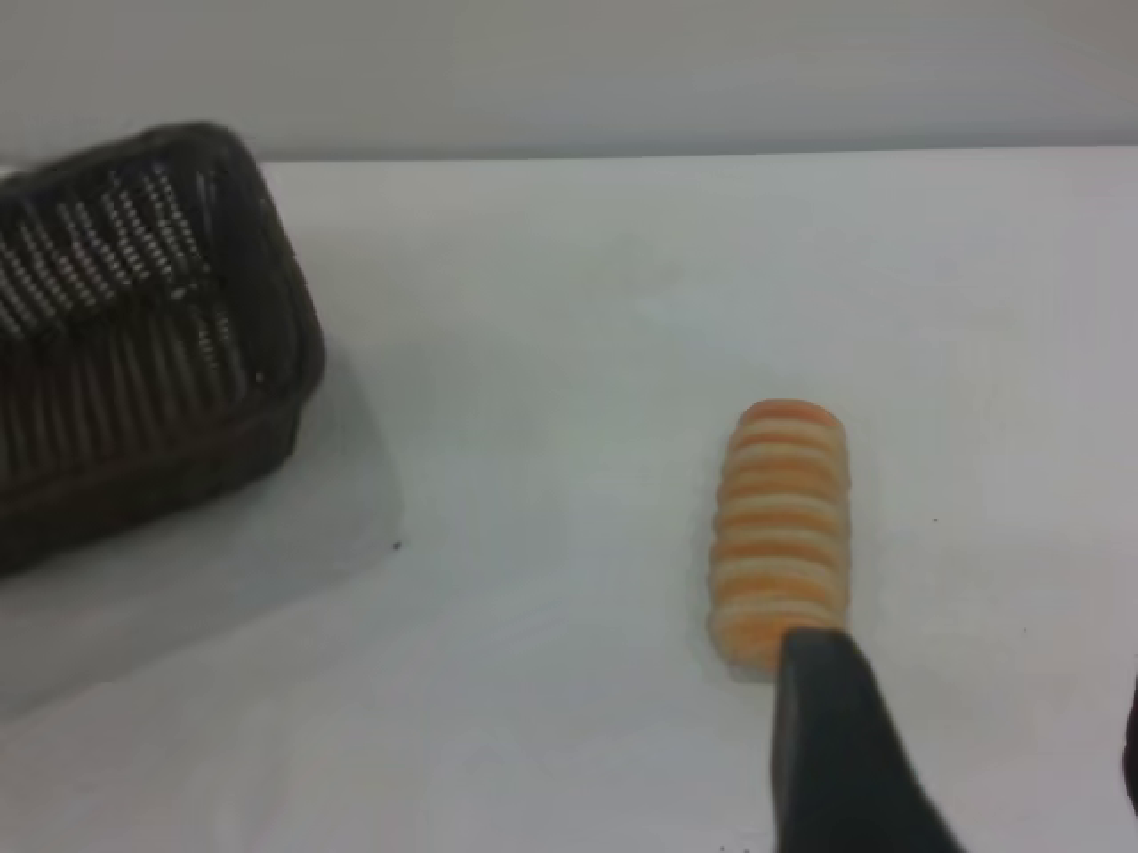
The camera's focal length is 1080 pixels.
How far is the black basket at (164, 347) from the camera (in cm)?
58.7
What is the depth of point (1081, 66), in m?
0.666
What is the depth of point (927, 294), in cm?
63.2
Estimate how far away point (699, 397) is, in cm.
60.6
